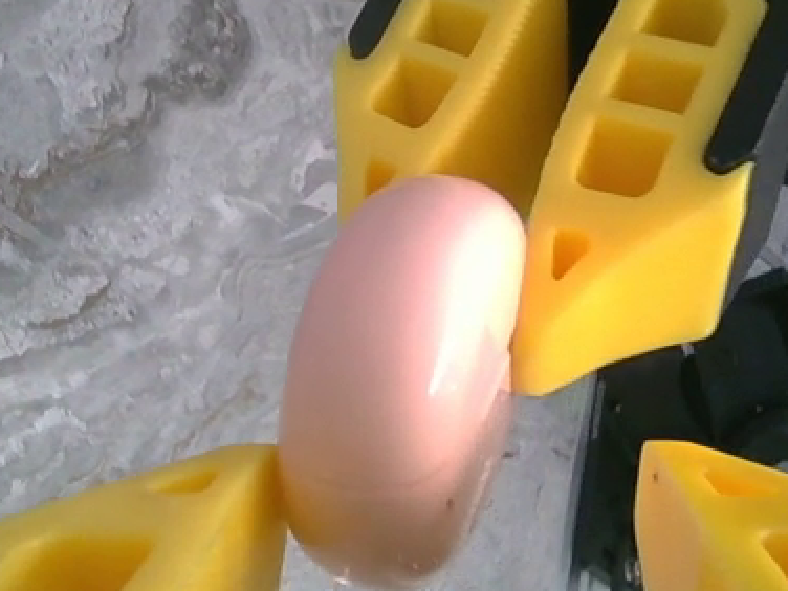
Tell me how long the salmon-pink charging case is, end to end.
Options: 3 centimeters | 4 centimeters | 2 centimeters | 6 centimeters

4 centimeters

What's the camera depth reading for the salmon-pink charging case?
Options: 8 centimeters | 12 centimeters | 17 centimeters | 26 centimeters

8 centimeters

